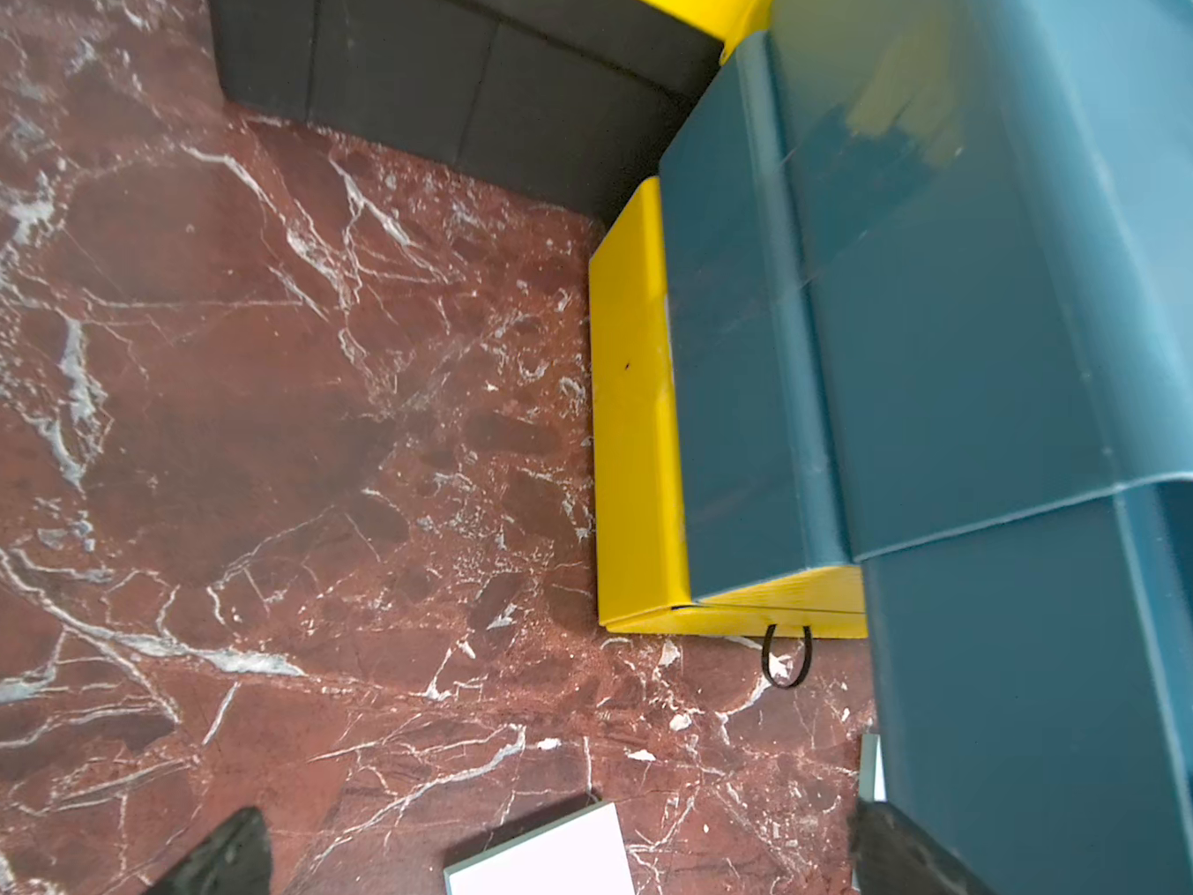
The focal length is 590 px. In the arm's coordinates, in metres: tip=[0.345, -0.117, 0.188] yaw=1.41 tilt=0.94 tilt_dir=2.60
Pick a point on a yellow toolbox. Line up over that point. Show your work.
Yellow toolbox: at (648, 602)
Where the gripper would land: (368, 777)
Offset right in the picture ≈ 0.097 m
Offset up in the picture ≈ 0.063 m
Picture right, in the arm's axes = (cos(yaw), sin(yaw)) = (cos(1.41), sin(1.41)) = (0.160, 0.987)
Picture up, in the arm's axes = (-sin(yaw), cos(yaw)) = (-0.987, 0.160)
Move = offset right × picture right + offset up × picture up = 0.097 × (0.160, 0.987) + 0.063 × (-0.987, 0.160) = (-0.047, 0.106) m
Goal = tip + move = (0.345, -0.117) + (-0.047, 0.106) = (0.298, -0.011) m
Distance to move = √((-0.047)² + 0.106²) = 0.116 m
Already lined up (within 0.02 m)? 0.116 ≥ 0.02, so no
